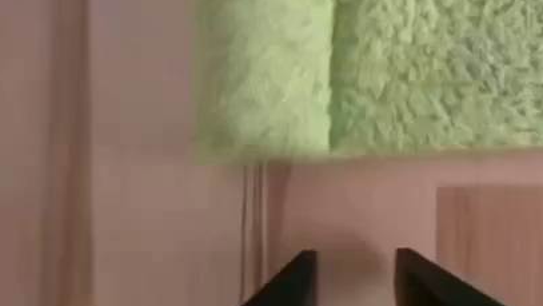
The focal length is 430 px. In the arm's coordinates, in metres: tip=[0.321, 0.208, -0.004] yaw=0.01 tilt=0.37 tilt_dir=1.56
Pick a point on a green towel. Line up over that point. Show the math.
Green towel: pixel (379, 52)
Going straight down, the gripper lands at: (358, 264)
Gap right in the image ≈ 0.006 m
Gap up in the image ≈ 0.056 m
Image right, in the arm's axes = (cos(yaw), sin(yaw)) = (cos(0.01), sin(0.01)) = (1.000, 0.010)
Image up, in the arm's axes = (-sin(yaw), cos(yaw)) = (-0.010, 1.000)
Move = gap right × image right + gap up × image up = 0.006 × (1.000, 0.010) + 0.056 × (-0.010, 1.000) = (0.005, 0.056) m
Target = tip + move = (0.321, 0.208) + (0.005, 0.056) = (0.326, 0.264) m
Length of the move = √(0.005² + 0.056²) = 0.056 m
Lined up before moving (within 0.02 m)? 0.056 ≥ 0.02, so no
